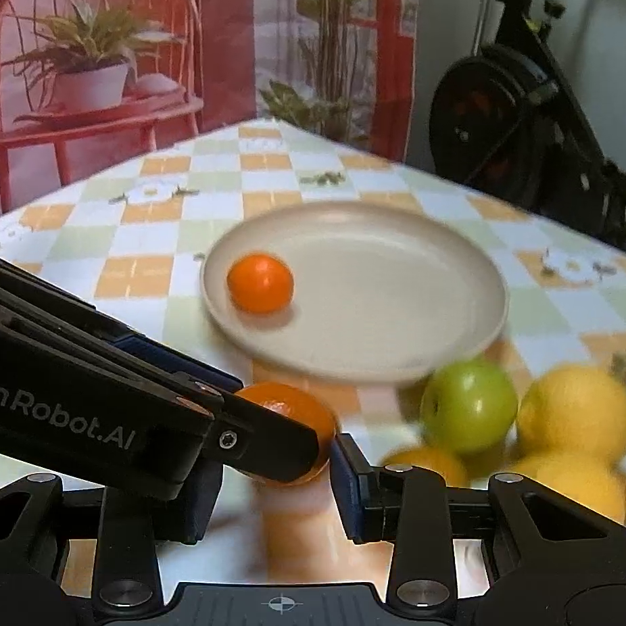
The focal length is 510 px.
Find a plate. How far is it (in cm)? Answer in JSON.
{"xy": [394, 298], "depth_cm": 32.9}
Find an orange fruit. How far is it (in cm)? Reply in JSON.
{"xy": [259, 280], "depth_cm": 29.9}
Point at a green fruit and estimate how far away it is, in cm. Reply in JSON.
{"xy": [469, 399], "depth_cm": 21.6}
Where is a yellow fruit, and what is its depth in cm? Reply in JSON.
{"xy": [574, 408], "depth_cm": 19.5}
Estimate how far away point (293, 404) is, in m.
0.170
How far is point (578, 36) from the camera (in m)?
1.049
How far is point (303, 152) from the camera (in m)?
0.560
